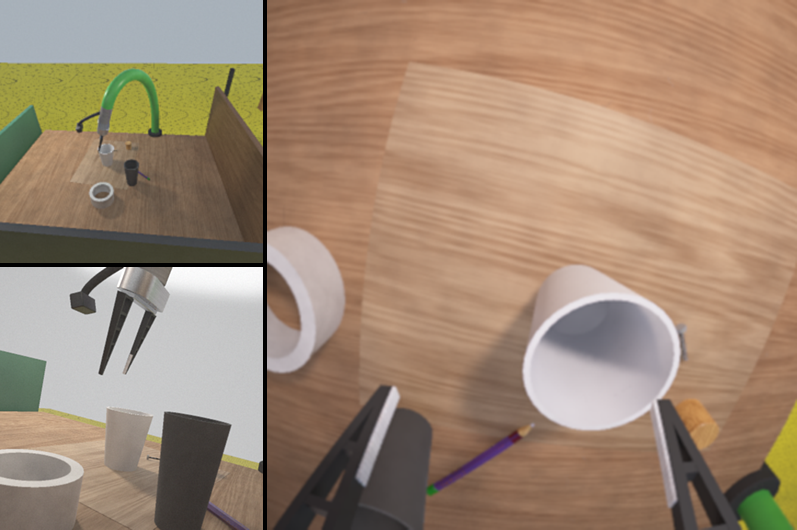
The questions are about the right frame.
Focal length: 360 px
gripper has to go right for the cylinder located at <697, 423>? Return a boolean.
true
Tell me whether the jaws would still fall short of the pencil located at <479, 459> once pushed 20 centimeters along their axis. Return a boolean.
false
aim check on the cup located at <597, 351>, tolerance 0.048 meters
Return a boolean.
false
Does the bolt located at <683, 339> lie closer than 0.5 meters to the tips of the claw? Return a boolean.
true
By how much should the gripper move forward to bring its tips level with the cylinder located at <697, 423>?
9.4 centimeters from the fingertips.
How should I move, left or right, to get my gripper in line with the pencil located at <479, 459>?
Left.
